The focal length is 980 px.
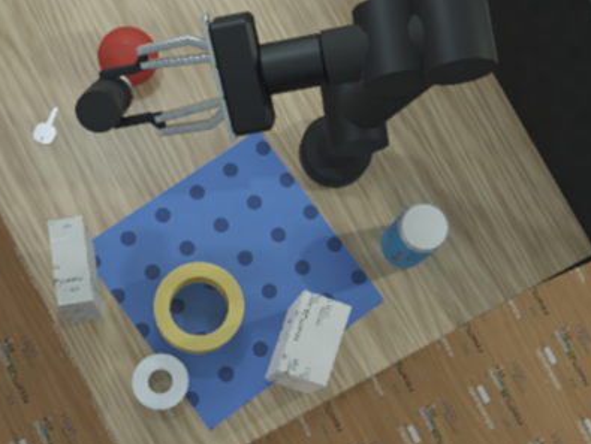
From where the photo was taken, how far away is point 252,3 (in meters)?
1.403

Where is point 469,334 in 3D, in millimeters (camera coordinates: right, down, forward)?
(373, 241, 2094)

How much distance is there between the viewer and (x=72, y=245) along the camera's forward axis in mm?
1133

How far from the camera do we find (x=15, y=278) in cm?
200.8

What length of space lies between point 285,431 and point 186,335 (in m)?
0.823

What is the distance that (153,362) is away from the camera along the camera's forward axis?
1.258 meters

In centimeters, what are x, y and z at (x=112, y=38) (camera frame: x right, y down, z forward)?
(-23.8, -24.0, 129.5)

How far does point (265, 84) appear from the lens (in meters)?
1.001

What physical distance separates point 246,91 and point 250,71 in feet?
0.073

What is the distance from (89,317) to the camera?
125.4cm

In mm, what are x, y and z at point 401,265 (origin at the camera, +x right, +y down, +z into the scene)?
(144, 59, 1323)

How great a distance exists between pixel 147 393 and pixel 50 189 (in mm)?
301

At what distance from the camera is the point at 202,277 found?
126.4cm

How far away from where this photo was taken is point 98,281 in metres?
1.283

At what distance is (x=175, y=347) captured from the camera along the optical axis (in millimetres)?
1278
